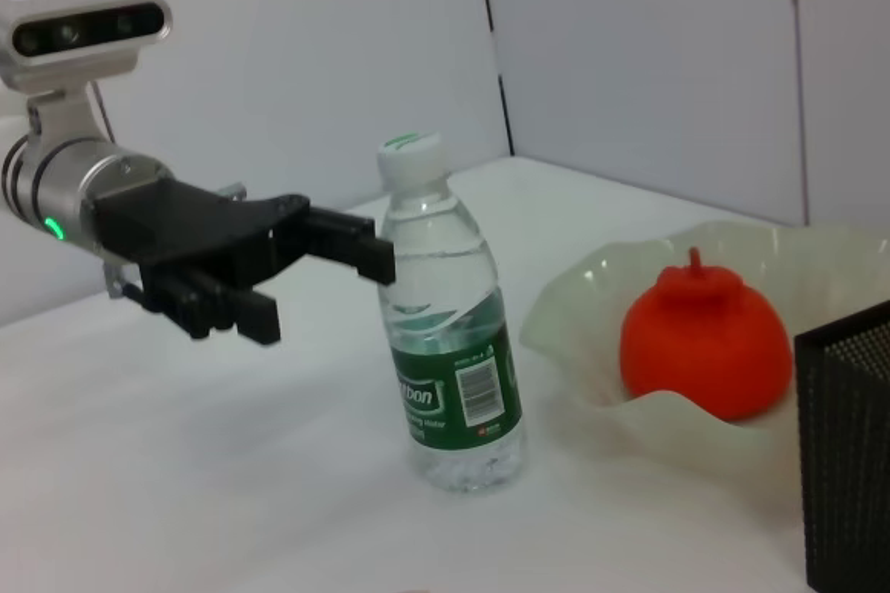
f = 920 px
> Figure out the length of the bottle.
about 17.8 cm
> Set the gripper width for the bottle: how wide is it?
about 5.9 cm
